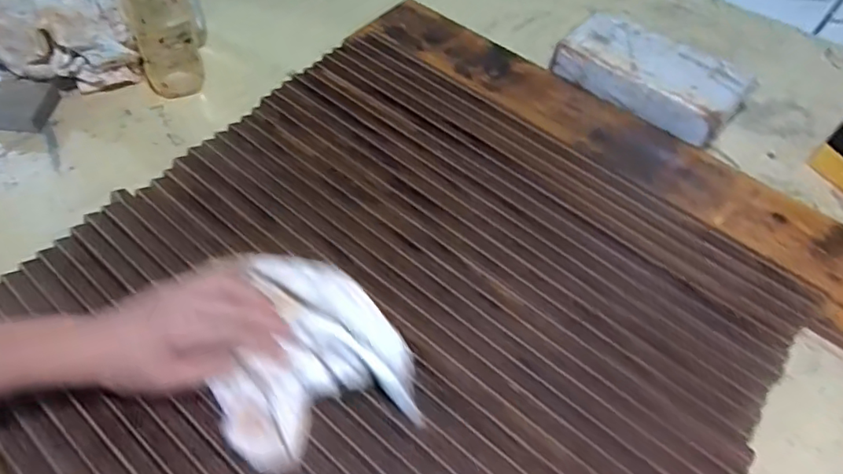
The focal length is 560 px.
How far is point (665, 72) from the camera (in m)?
0.660
